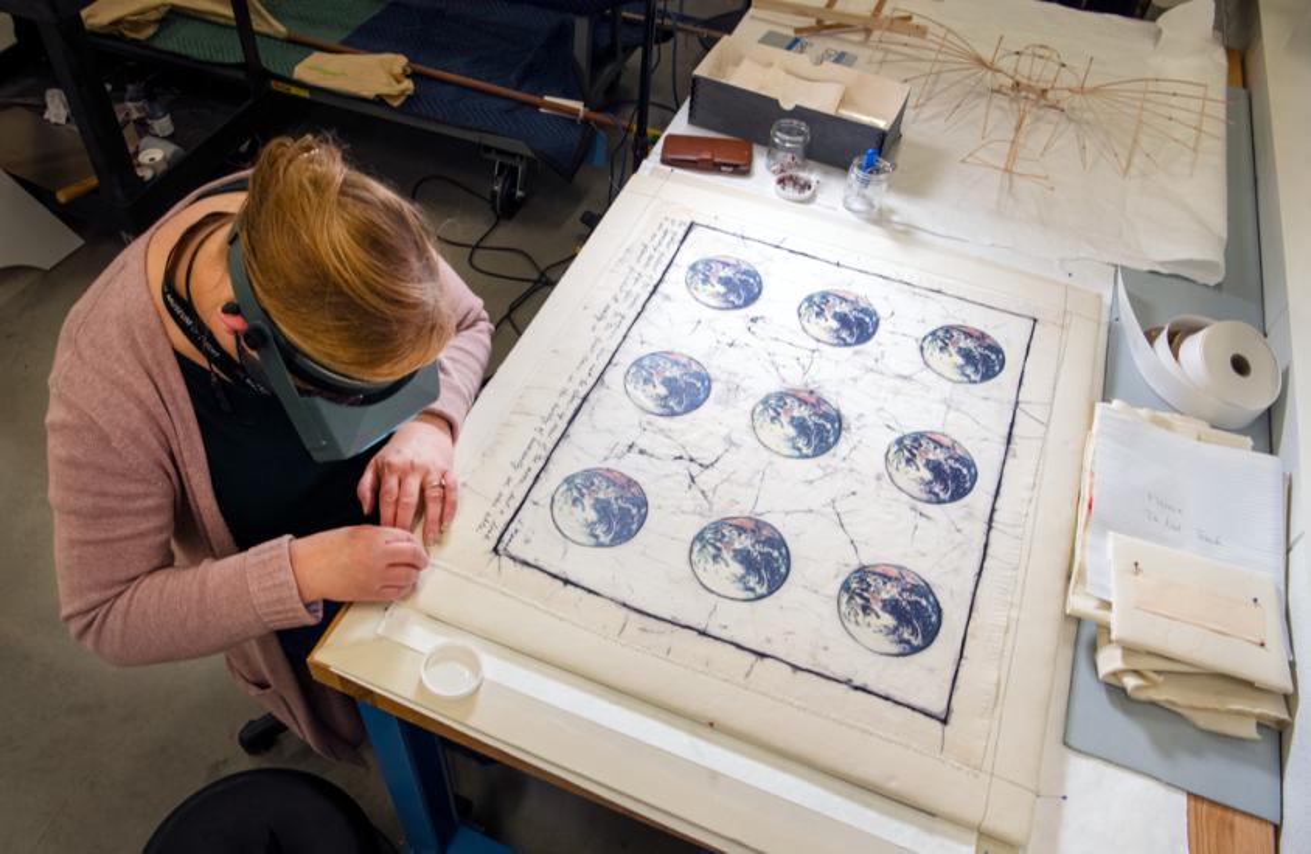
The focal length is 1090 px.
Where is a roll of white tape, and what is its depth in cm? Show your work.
Pixel: (1206, 365)
Edge pixels: (1120, 322), (1274, 399)
Apparent size = √((1274 − 1120)² + (399 − 322)²) = 172 px
Physical size ≈ 20.1 cm
Distance from the camera = focal length × physical size ÷ apparent size = 1090 × 20.1 ÷ 172 = 127.4 cm
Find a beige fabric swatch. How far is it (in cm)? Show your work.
Pixel: (1190, 690)
Edge pixels: (1097, 657), (1286, 722)
Apparent size = √((1286 − 1097)² + (722 − 657)²) = 200 px
Physical size ≈ 18.9 cm
Distance from the camera = focal length × physical size ÷ apparent size = 1090 × 18.9 ÷ 200 = 103.0 cm
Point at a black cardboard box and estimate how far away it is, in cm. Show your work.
Pixel: (768, 109)
Edge pixels: (692, 84), (900, 121)
Apparent size = √((900 − 692)² + (121 − 84)²) = 211 px
Physical size ≈ 31.3 cm
Distance from the camera = focal length × physical size ÷ apparent size = 1090 × 31.3 ÷ 211 = 161.7 cm
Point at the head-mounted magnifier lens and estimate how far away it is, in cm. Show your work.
Pixel: (322, 388)
Edge pixels: (229, 270), (390, 432)
Apparent size = √((390 − 229)² + (432 − 270)²) = 228 px
Physical size ≈ 20.3 cm
Distance from the camera = focal length × physical size ÷ apparent size = 1090 × 20.3 ÷ 228 = 97.0 cm
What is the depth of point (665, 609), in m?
1.058
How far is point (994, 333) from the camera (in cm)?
134.9
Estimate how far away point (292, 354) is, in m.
0.924
